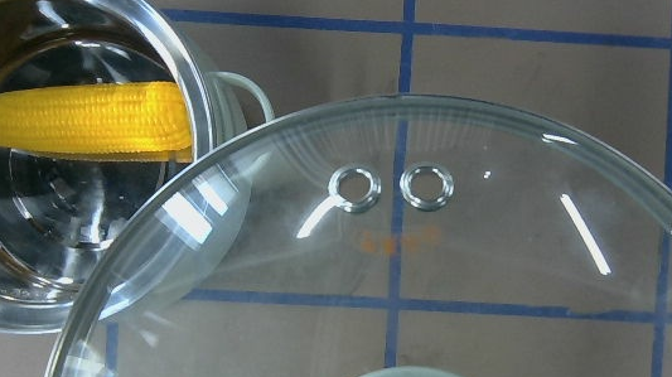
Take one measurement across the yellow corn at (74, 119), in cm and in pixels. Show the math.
Real size ≈ 5.3 cm
Edges: (74, 86), (74, 158)
Apparent size = 158 − 86 = 72 px
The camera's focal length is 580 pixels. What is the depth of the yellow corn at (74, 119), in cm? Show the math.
Distance from the camera = focal length × real size / apparent size = 580 × 5.3 / 72 = 42.7 cm
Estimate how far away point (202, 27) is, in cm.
49.8
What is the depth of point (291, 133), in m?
0.21
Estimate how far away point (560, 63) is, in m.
0.51
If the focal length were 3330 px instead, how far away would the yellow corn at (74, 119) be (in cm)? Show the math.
Distance from the camera = focal length × real size / apparent size = 3330 × 5.3 / 72 = 245.1 cm
